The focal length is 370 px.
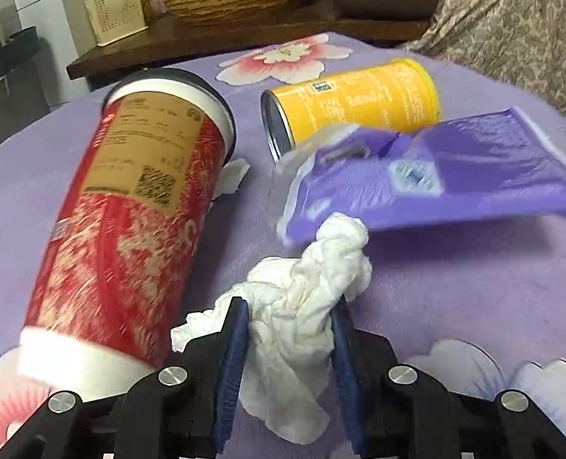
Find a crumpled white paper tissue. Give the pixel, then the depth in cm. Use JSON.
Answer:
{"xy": [299, 308], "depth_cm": 11.2}

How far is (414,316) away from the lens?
0.18m

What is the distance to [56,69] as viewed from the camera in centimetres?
76.5

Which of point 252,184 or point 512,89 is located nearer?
point 252,184

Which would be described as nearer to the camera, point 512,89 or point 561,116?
point 561,116

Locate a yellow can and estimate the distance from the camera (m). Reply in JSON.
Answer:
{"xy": [348, 102], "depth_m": 0.218}

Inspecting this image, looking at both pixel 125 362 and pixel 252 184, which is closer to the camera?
pixel 125 362

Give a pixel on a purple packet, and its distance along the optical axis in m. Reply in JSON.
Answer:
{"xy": [433, 174], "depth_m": 0.140}

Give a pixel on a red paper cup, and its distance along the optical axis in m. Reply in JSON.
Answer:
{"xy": [129, 216], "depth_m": 0.148}

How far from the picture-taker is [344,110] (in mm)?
216

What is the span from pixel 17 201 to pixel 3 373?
0.17 meters

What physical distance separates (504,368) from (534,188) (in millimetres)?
86

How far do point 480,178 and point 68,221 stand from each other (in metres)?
0.17

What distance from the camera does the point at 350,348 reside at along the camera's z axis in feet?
0.29

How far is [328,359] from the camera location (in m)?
0.11

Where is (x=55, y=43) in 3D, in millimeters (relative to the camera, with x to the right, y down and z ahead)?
(-569, -453, 716)

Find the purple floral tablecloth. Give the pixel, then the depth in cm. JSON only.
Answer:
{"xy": [500, 290], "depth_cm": 17.7}

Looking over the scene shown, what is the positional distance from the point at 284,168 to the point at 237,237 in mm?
78

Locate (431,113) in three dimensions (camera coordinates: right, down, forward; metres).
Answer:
(0.100, -0.078, 0.228)

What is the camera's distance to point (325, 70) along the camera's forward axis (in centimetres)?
35.8

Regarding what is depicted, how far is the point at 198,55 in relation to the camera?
2.238ft

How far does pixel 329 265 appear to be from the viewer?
4.47 inches
